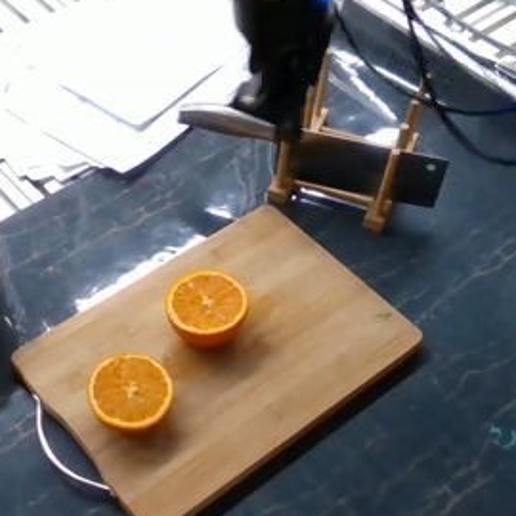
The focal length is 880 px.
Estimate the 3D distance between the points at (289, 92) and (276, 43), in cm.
6.2
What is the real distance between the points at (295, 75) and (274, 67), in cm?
2.9
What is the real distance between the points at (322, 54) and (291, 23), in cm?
10.2
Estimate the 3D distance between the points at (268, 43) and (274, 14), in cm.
2.5
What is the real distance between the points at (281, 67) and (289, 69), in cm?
0.6
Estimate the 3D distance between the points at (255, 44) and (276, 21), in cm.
2.9
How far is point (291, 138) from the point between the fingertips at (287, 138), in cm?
1.4
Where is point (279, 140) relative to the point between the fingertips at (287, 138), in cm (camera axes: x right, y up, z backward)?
-0.8, -0.4, 1.3
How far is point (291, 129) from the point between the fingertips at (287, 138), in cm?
2.3
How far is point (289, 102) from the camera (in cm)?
72.1
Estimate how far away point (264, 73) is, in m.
0.67
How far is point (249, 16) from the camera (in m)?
0.64
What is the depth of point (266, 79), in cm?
68.1
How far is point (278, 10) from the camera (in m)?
0.63
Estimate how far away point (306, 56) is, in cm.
70.0
